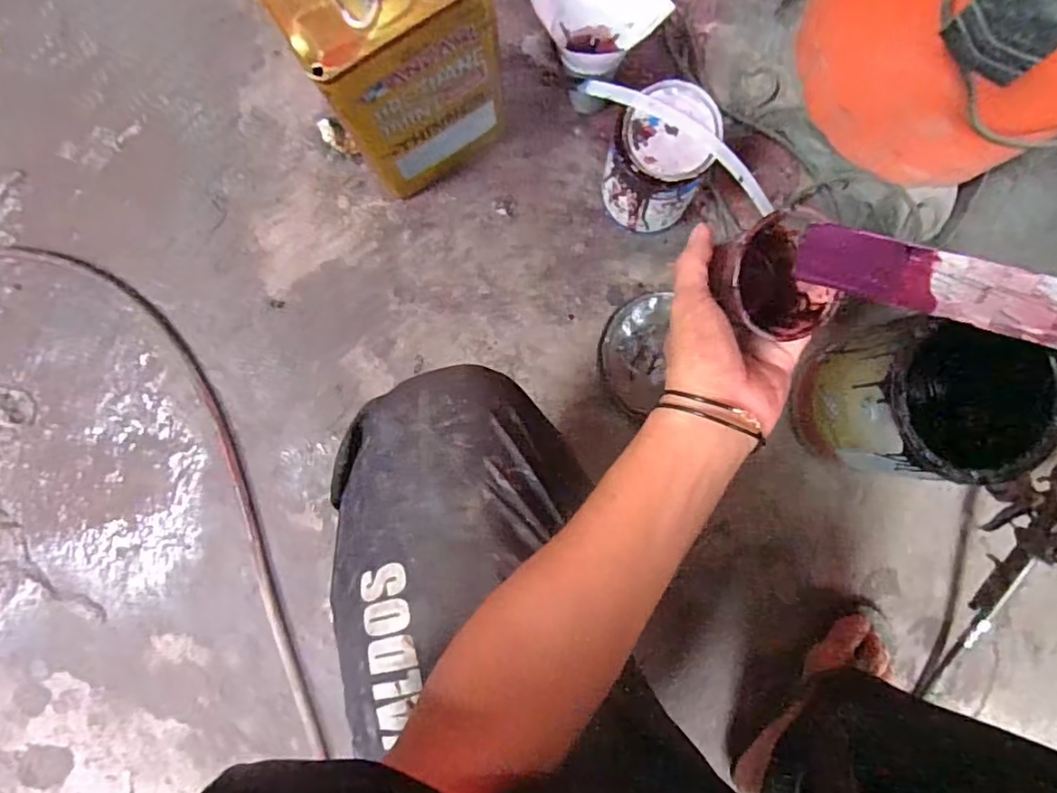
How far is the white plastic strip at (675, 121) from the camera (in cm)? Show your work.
Opposite edges: (586, 81), (774, 211)
Real size ~ 22.8 cm
Apparent size = sqrt((774 - 586)**2 + (211 - 81)**2) = 229 px
Focal length ~ 580 px
Distance from the camera = focal length * real size / apparent size = 580 * 22.8 / 229 = 57.7 cm
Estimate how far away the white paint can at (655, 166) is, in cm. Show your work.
Opposite edges: (694, 83), (622, 228)
Real size ~ 17.2 cm
Apparent size = sqrt((694 - 622)**2 + (228 - 83)**2) = 162 px
Distance from the camera = focal length * real size / apparent size = 580 * 17.2 / 162 = 61.6 cm
